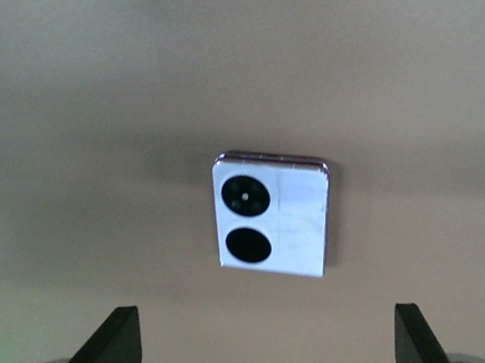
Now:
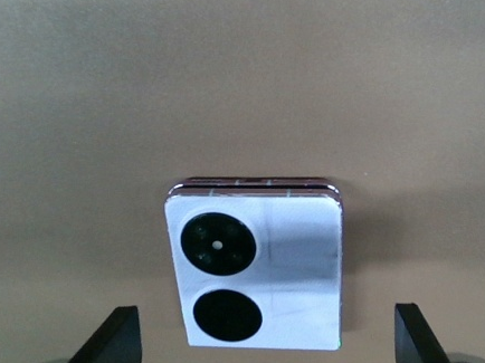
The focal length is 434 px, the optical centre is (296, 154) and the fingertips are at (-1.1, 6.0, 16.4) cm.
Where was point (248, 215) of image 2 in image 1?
[266, 178]
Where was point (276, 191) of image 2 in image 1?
[286, 164]
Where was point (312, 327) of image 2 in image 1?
[304, 258]
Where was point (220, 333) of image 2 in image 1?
[243, 256]
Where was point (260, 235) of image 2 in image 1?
[273, 192]
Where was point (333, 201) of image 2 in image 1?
[323, 174]
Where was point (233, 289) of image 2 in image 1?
[253, 228]
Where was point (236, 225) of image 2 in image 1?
[258, 184]
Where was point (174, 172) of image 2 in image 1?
[217, 137]
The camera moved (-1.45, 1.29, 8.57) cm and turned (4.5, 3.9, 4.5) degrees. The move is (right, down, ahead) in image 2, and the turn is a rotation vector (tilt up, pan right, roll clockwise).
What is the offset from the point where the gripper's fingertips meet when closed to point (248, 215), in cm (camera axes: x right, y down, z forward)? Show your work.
Match in image 1: (266, 178)
Lens distortion: small
With the camera's turn undone = (266, 178) rotated by (-4.5, -3.9, -4.5) degrees = (239, 216)
Shift in x = 239 - 248 = -9 px, too small to triangulate
Estimated depth ≈ 17.1 cm
Right of the camera = (x - centre x) · depth / focal length = (248 - 296) · 17.1 / 434 = -1.9 cm
Down from the camera = (y - centre y) · depth / focal length = (215 - 154) · 17.1 / 434 = 2.4 cm
Offset = (right, down, depth) - fingertips = (-1.9, 2.4, 17.1) - (-1.1, 6.0, 16.4) = (-0.8, -3.6, 0.7) cm
Between the fingers? no
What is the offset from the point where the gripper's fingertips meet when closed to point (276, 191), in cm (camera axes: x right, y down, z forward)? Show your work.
Match in image 1: (286, 164)
Lens distortion: small
With the camera's turn undone = (286, 164) rotated by (-4.5, -3.9, -4.5) degrees = (258, 200)
Shift in x = 258 - 276 = -18 px
Pixels from centre = 258 - 296 = -38 px
Depth = (focal length · move right - pixels from centre · move ahead) / shift = (434 · (-1.45) - (-38) · 8.57) / (-18) = (-629.3 - (-325.66)) / (-18) = -303.64 / (-18) = 16.9 cm
Right of the camera = (x - centre x) · depth / focal length = (276 - 296) · 16.9 / 434 = -0.8 cm
Down from the camera = (y - centre y) · depth / focal length = (191 - 154) · 16.9 / 434 = 1.4 cm
Offset = (right, down, depth) - fingertips = (-0.8, 1.4, 16.9) - (-1.1, 6.0, 16.4) = (0.3, -4.6, 0.5) cm
Between the fingers? no
